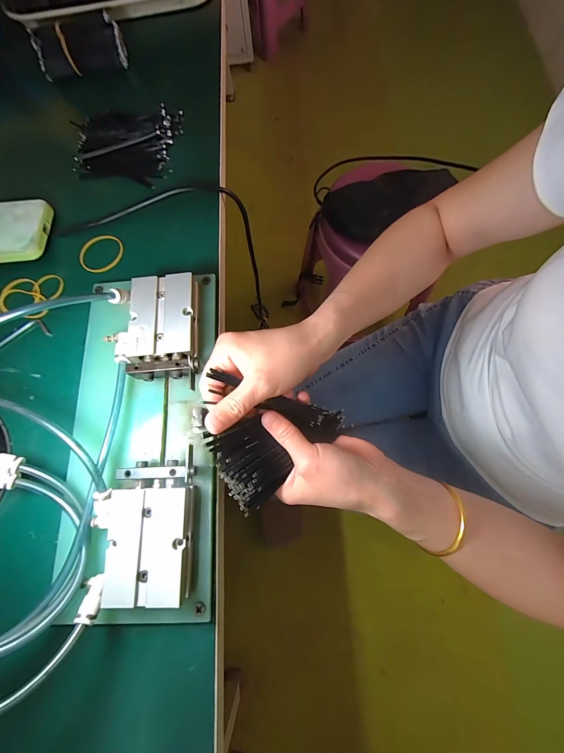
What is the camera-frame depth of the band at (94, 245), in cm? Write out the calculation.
Opposite edges: (78, 254), (123, 254)
Actual size parallel to the image plane ≈ 4.7 cm
Size in pixels = 123 − 78 = 45 px
Focal length ≈ 290 px
Depth = focal length × actual size ÷ size in pixels = 290 × 4.7 ÷ 45 = 30.3 cm
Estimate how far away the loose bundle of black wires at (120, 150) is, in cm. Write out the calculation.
Opposite edges: (71, 122), (183, 122)
Actual size parallel to the image plane ≈ 12.8 cm
Size in pixels = 183 − 71 = 112 px
Depth = focal length × actual size ÷ size in pixels = 290 × 12.8 ÷ 112 = 33.1 cm
